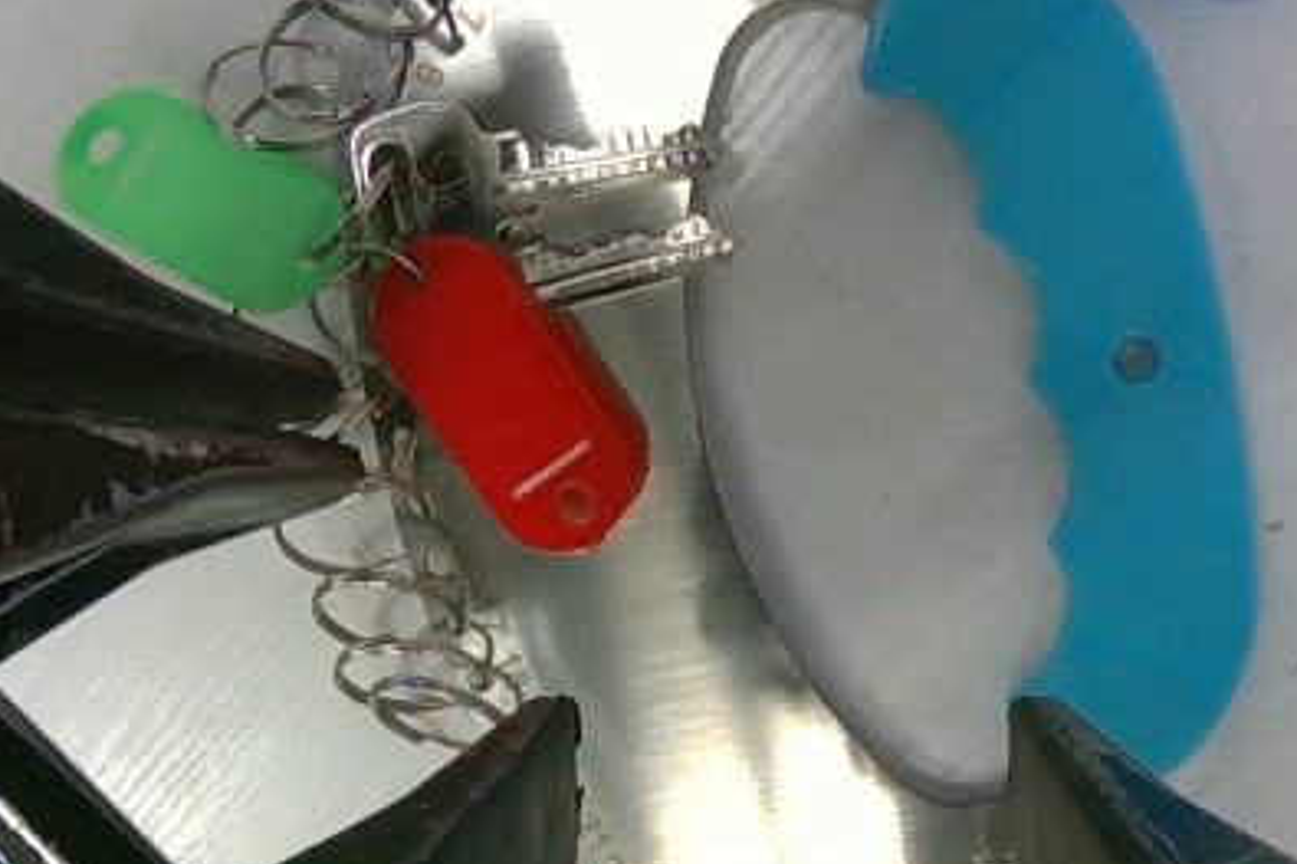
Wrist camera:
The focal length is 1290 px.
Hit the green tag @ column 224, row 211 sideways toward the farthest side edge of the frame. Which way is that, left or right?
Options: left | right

right

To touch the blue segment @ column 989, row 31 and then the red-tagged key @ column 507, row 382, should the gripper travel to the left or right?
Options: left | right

left

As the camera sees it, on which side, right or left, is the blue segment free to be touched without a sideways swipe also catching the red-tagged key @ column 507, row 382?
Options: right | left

right

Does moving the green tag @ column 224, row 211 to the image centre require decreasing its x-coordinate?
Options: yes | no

no

